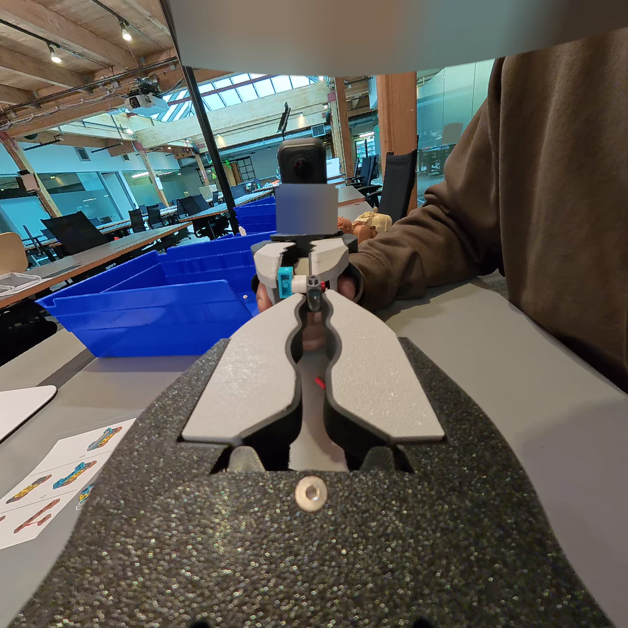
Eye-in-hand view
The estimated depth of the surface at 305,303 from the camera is 13.0 cm.
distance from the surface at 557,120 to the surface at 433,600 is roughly 27.2 cm
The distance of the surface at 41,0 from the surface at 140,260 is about 544.3 cm.
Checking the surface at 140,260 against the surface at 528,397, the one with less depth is the surface at 528,397.
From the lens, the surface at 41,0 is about 317.0 cm away.
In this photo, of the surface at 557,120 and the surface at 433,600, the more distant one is the surface at 557,120.
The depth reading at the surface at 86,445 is 23.9 cm.
